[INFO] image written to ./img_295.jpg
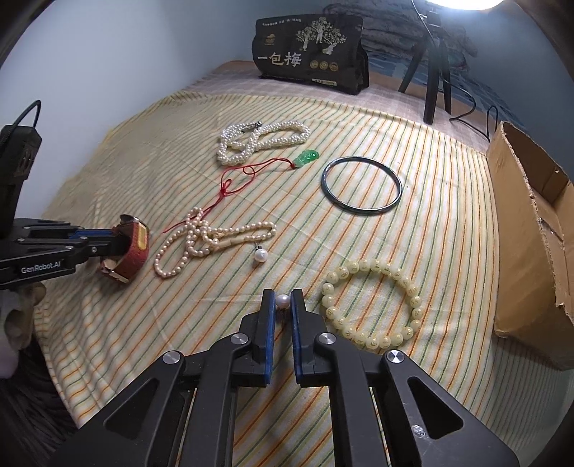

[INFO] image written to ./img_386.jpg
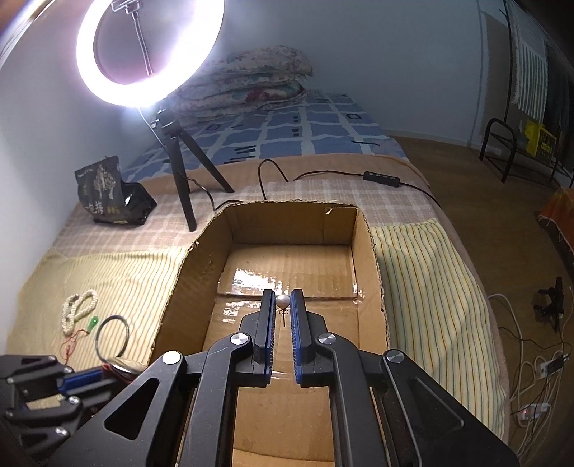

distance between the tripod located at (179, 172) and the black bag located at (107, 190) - 19.3 centimetres
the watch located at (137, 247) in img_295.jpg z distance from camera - 14.4 centimetres
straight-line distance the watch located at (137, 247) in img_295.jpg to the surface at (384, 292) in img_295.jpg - 17.8 centimetres
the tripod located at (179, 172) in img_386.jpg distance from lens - 31.5 centimetres
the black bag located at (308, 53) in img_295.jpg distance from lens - 28.8 centimetres
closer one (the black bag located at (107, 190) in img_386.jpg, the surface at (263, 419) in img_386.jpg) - the surface at (263, 419) in img_386.jpg
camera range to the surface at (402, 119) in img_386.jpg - 128.3 centimetres
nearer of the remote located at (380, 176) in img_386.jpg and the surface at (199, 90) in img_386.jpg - the remote located at (380, 176) in img_386.jpg
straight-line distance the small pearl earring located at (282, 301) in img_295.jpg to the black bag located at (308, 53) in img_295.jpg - 40.2 centimetres
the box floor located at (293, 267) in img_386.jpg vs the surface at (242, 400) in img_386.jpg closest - the surface at (242, 400) in img_386.jpg
